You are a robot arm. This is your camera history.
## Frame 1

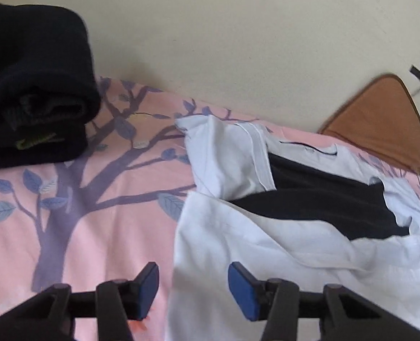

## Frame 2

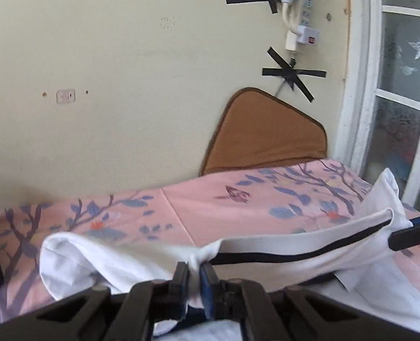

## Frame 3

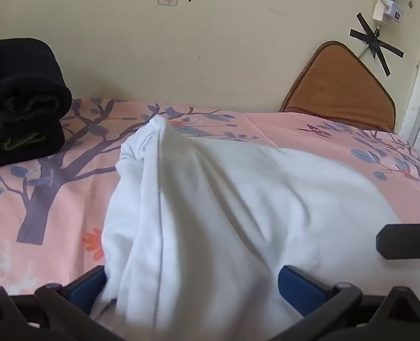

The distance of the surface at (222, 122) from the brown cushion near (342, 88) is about 323 mm.
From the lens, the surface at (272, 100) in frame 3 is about 539 mm away.
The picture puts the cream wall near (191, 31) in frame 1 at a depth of 368 mm.
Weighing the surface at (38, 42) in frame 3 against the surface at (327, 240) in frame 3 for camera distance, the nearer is the surface at (327, 240) in frame 3.
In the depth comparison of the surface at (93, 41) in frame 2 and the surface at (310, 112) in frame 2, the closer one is the surface at (93, 41) in frame 2.
